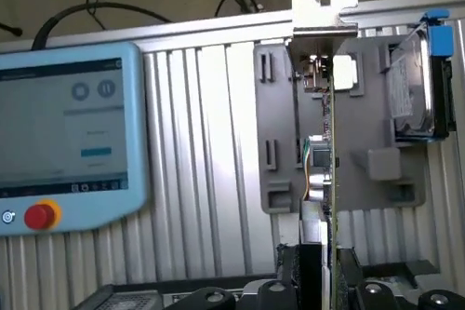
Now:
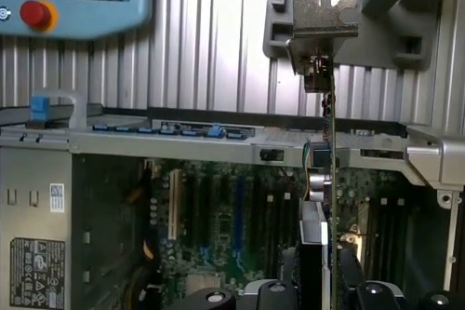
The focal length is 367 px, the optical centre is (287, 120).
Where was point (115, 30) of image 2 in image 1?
[117, 216]
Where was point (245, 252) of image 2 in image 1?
out of view
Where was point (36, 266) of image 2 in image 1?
out of view
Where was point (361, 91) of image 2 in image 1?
[363, 231]
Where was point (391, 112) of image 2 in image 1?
[397, 250]
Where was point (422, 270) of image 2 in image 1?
out of view
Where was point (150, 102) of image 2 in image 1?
[158, 274]
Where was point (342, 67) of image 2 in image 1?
[341, 213]
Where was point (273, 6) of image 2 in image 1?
[266, 170]
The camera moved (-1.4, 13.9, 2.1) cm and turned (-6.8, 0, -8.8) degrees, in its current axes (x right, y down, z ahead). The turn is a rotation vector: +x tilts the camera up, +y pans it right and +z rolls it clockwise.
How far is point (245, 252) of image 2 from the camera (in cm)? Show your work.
Same point in image 1: out of view, so can't triangulate
Estimated depth ≈ 46.1 cm
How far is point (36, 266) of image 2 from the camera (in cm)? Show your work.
Same point in image 1: out of view, so can't triangulate
Estimated depth ≈ 32.0 cm
